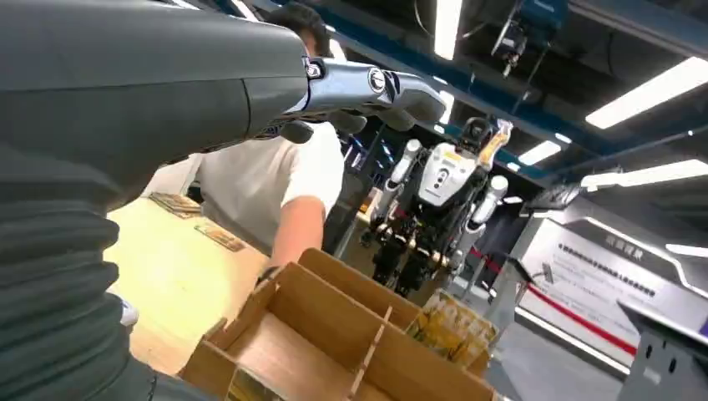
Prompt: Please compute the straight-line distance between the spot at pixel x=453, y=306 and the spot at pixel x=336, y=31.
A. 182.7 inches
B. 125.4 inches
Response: A

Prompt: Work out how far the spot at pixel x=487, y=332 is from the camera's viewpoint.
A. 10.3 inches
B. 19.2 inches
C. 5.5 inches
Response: A

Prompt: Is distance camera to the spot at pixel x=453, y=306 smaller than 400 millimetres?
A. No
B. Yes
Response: B

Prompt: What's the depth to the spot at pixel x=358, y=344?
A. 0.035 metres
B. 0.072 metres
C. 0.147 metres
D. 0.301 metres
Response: D

